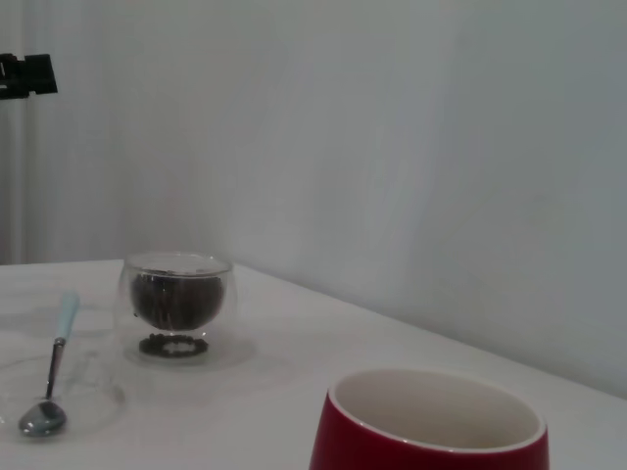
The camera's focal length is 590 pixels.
quick q: the spot at (157,352) farther from cam than the spot at (415,125)? Answer in JSON.
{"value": false}
Determine whether the spot at (5,119) or the pale wall at pixel (392,147) is closer to the camera. Answer in JSON.
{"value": "pale wall at pixel (392,147)"}
Okay, the spot at (295,219) versus the spot at (582,310): which one's closer to the camera? Answer in JSON.
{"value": "spot at (582,310)"}
How far is the spot at (508,58) from where the picture was taken? Answer in mm. Answer in JSON.
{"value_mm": 541}
Range to the spot at (513,245)? Answer in mm. Answer in JSON.
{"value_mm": 555}
In the actual world, the spot at (5,119) is how far from the pale wall at pixel (392,147)? Answer in mm. Answer in JSON.
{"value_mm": 1169}
